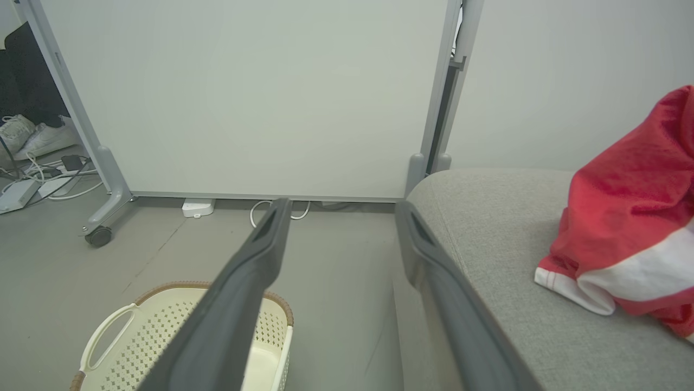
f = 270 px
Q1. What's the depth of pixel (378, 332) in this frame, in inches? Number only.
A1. 22.8

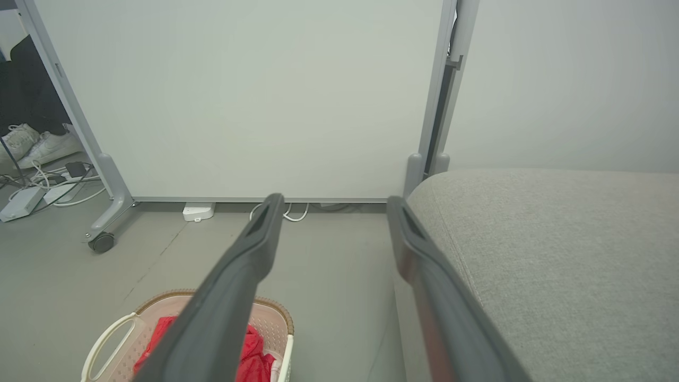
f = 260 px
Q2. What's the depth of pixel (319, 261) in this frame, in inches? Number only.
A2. 28.7

